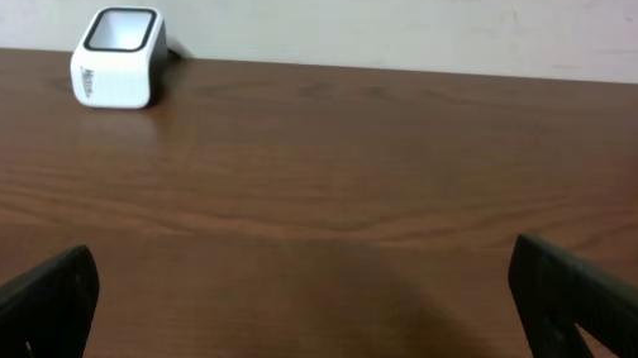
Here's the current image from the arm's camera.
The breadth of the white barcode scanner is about 8.8 cm.
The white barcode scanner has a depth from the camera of 48.0 cm.
